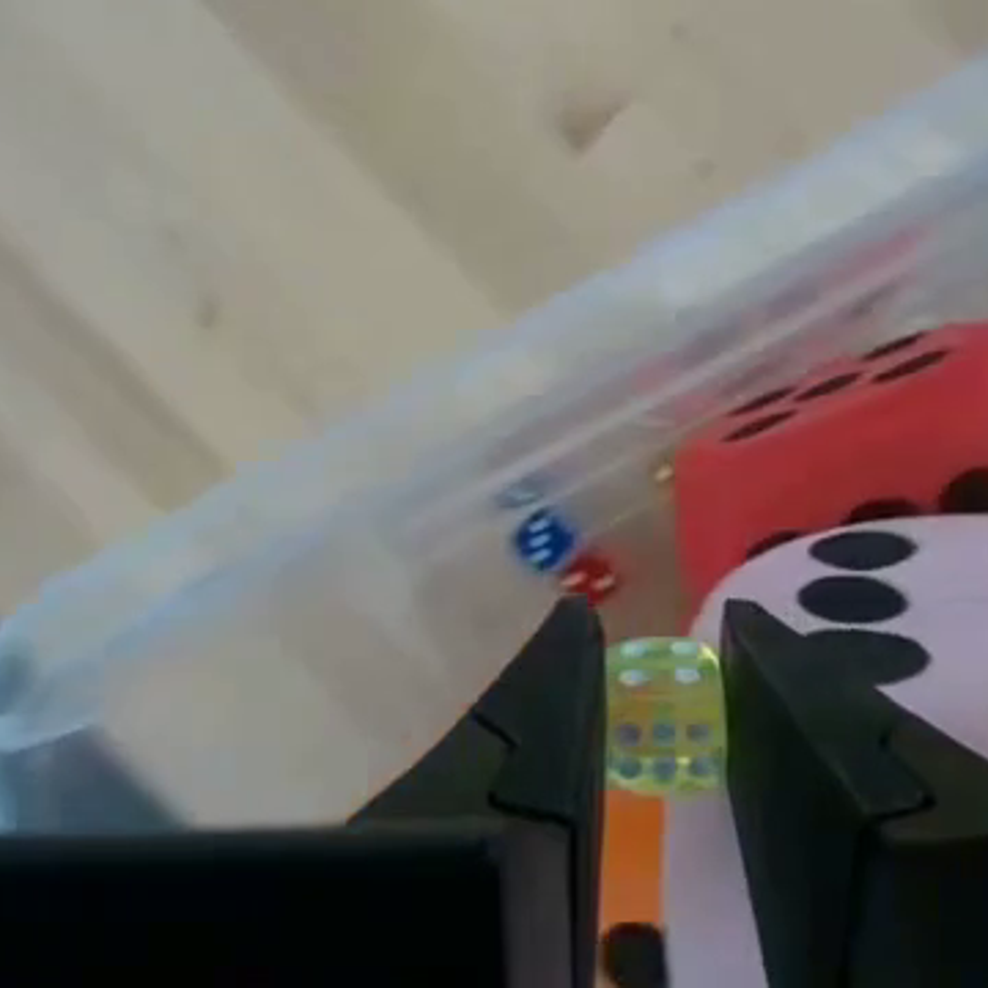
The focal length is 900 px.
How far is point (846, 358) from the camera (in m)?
0.241
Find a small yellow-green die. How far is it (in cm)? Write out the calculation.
Pixel: (662, 671)
Edges: (666, 638), (666, 794)
Apparent span = 794 - 638 = 156 px
True span: about 1.7 cm
Depth = focal length * true span / apparent span = 900 * 1.7 / 156 = 9.8 cm
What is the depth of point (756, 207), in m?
0.253
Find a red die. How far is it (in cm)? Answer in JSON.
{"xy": [920, 429], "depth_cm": 17.1}
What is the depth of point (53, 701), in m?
0.280
